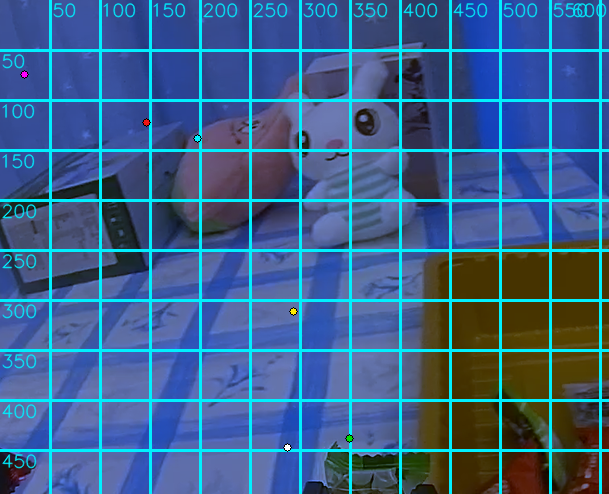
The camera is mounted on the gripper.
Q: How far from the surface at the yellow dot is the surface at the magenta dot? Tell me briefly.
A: ~92.6 centimetres
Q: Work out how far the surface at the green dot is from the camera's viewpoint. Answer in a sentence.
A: It's about 39.9 centimetres away.
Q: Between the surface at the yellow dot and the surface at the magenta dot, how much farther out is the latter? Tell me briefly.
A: 57.7 centimetres farther.
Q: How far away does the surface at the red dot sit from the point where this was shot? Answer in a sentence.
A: I'd estimate 107.2 centimetres.
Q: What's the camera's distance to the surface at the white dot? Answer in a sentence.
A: I'd say 40.5 centimetres.
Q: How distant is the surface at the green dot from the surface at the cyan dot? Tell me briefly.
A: Approximately 51.3 centimetres.
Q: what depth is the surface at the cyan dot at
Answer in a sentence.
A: It's roughly 79.4 centimetres from the lens.
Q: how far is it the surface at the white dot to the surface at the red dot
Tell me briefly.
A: Roughly 81.3 centimetres in a straight line.
